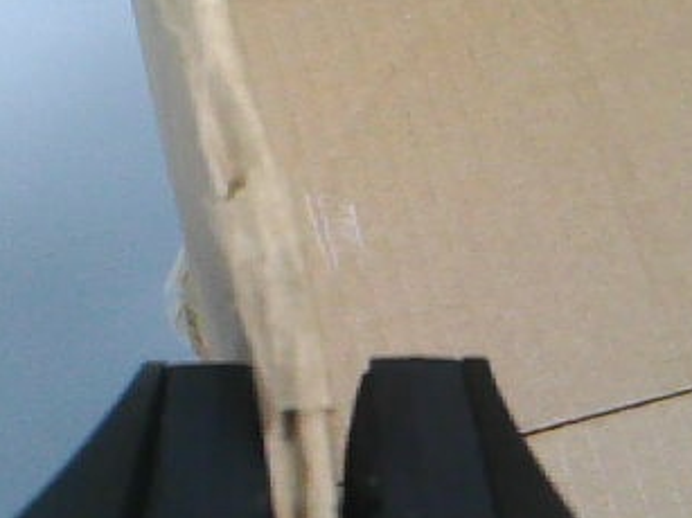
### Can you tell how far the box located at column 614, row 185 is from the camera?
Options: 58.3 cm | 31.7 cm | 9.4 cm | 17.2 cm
31.7 cm

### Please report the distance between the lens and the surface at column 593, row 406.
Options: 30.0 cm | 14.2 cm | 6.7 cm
30.0 cm

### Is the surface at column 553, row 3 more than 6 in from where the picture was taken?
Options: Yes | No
Yes

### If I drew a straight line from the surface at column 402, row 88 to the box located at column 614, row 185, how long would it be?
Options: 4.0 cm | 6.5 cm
6.5 cm

